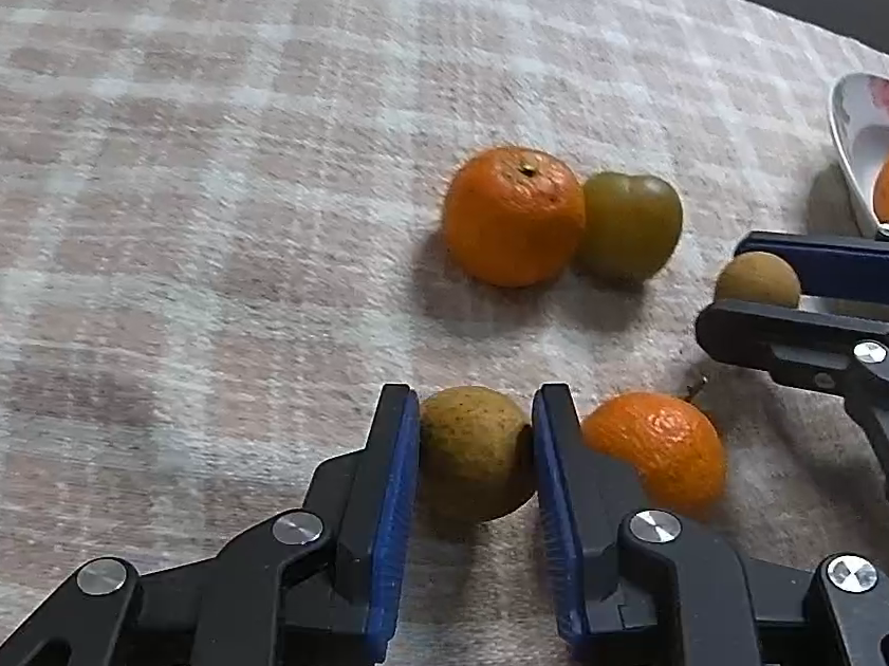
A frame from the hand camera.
Operator: Quick check: width of the bigger mandarin seen at 515,215?
Robot: Something like 3.8 cm.
Operator: Range to the bigger mandarin seen at 515,215?
Robot: Maybe 16.4 cm.
Operator: Depth to the brown fruit seen at 632,228, please.
Robot: It's about 18.0 cm away.
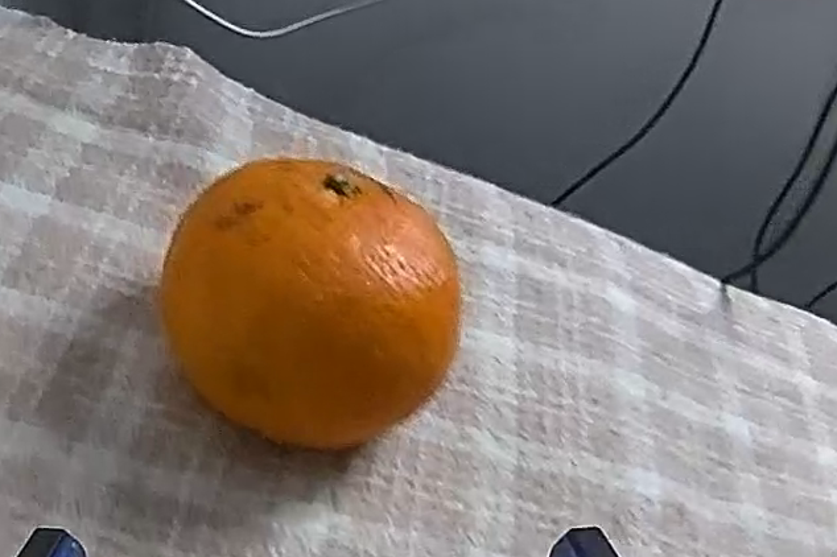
Operator: Quick check: width of the large orange seen at 308,289?
Robot: Something like 6.9 cm.
Operator: Range to the large orange seen at 308,289?
Robot: Maybe 16.7 cm.
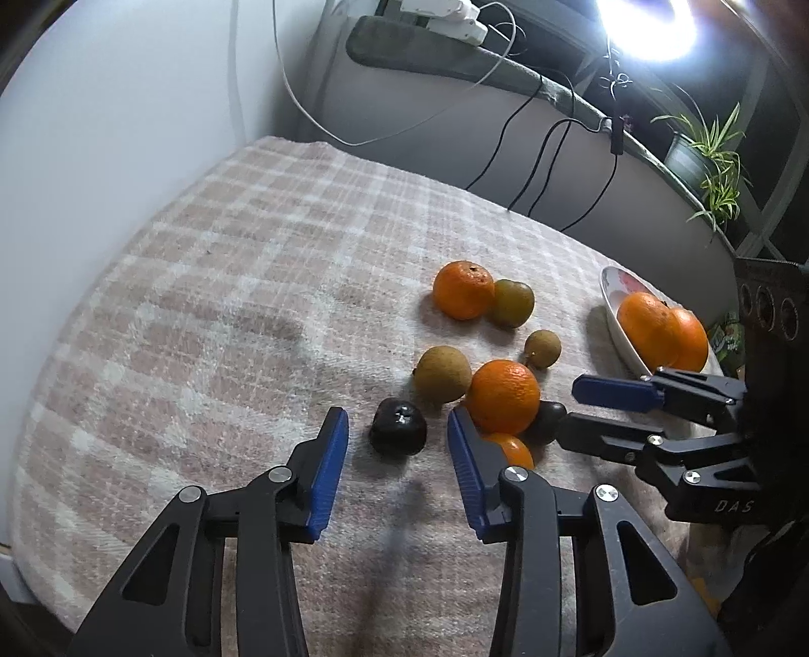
Operator: Quick check: width of the green-brown fruit seen at 442,375?
Robot: Something like 2.5 cm.
Operator: Range to the green-brown fruit seen at 442,375?
Robot: Maybe 13.4 cm.
